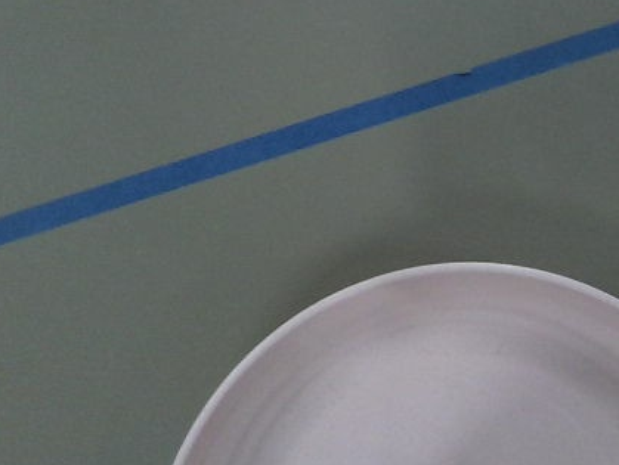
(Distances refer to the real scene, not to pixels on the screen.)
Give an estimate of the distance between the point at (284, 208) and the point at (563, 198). Roughly 0.094 m
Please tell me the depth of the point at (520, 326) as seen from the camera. Roughly 0.217 m
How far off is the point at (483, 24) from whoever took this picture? Roughly 0.226 m
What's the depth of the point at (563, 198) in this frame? Roughly 0.223 m
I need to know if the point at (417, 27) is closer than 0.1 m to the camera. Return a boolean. False
